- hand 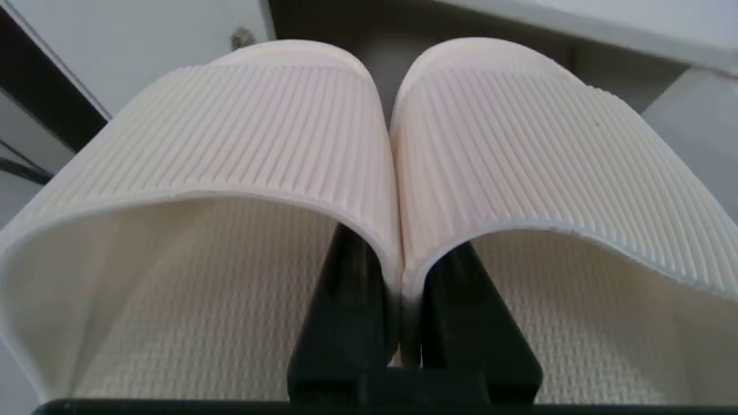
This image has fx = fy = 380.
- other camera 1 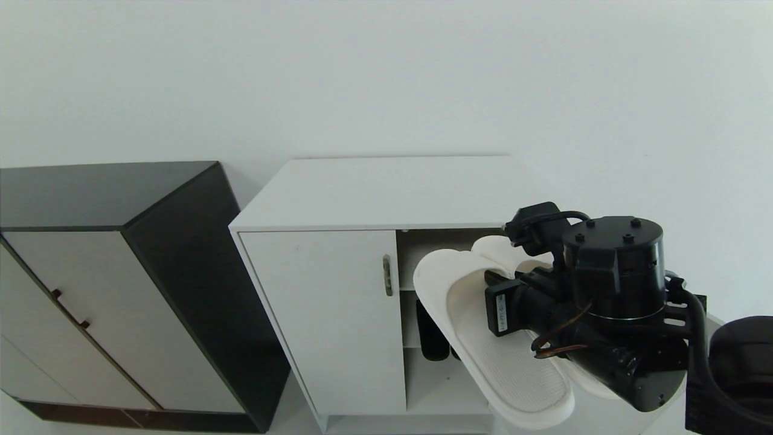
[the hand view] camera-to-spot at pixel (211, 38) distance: 335 millimeters
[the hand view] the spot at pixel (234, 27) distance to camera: 318 millimeters
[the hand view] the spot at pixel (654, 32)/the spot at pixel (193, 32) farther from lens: The spot at pixel (193, 32)
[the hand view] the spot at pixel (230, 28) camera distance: 320 millimeters
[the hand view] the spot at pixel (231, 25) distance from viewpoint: 318 millimeters
